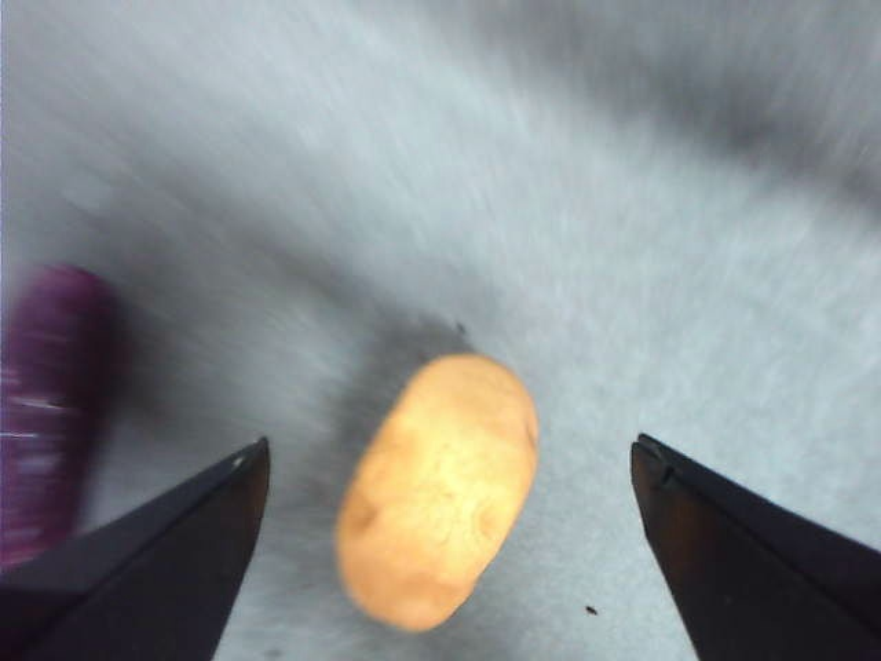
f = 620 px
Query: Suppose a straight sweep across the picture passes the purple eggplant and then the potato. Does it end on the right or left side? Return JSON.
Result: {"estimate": "right"}
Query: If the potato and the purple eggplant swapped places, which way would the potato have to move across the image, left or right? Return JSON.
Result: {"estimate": "left"}
